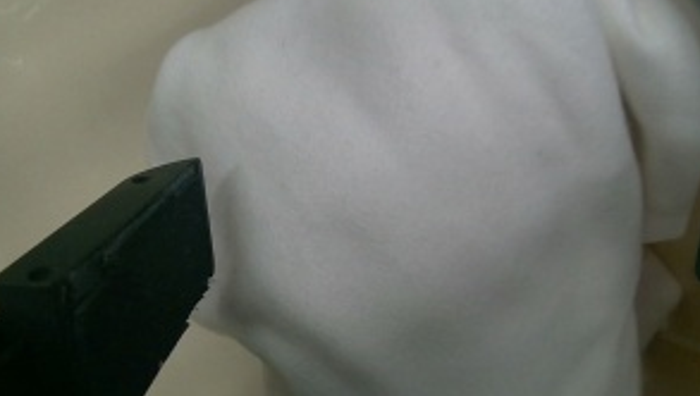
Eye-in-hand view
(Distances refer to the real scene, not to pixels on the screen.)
Prompt: What's the length of the vector from point (419, 282) to point (352, 239)?
Response: 0.013 m

Prompt: Is point (13, 67) less than 0.4 m out from the lens?
(A) No (B) Yes
Response: B

Prompt: Let me know the depth of point (134, 77).
(A) 0.087 m (B) 0.183 m
Response: B

Prompt: How far away does point (419, 282) sit from the point where this was shot?
(A) 0.085 m (B) 0.048 m
Response: A

Prompt: What's the z-distance of point (209, 58) from the camera?
(A) 0.189 m (B) 0.100 m
Response: B

